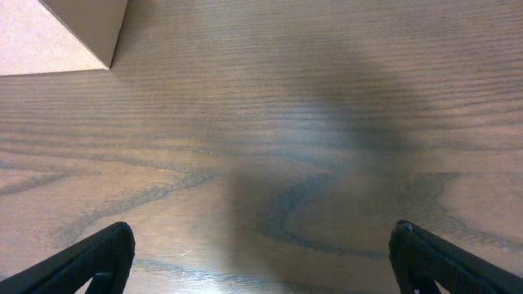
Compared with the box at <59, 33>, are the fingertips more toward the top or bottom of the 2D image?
bottom
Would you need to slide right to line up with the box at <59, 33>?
no
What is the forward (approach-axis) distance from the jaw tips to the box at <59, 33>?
13.8 centimeters
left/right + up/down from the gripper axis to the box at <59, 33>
left: 14.9 centimeters, up: 6.7 centimeters
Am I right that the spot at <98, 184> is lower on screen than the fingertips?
no
